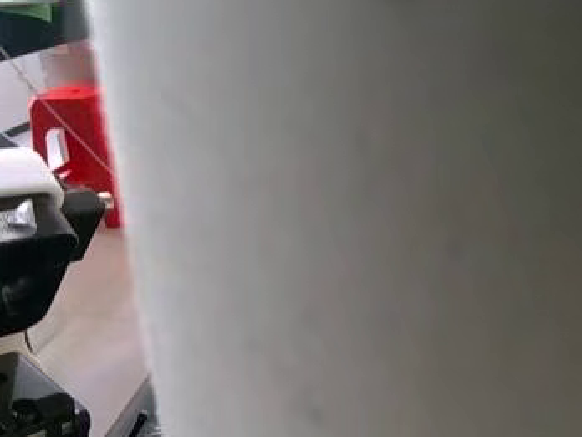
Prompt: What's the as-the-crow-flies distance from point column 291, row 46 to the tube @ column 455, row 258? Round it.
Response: 2 cm

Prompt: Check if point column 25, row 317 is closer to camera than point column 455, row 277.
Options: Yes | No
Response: No

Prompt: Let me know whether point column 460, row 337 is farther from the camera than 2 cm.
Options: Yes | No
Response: Yes

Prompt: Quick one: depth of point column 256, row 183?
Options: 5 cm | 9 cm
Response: 5 cm

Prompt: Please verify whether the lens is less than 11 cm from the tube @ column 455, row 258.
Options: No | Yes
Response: Yes

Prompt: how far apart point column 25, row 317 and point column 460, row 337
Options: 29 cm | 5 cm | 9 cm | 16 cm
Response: 16 cm

